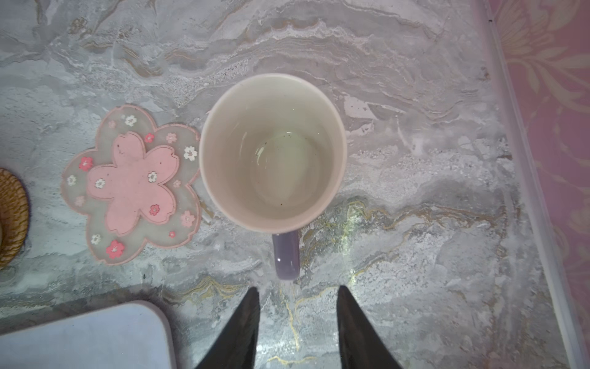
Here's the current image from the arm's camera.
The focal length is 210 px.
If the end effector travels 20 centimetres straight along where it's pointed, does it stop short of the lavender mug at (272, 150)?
No.
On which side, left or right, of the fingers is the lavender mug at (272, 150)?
Left.
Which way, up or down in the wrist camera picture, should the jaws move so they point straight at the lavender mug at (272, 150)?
Up.
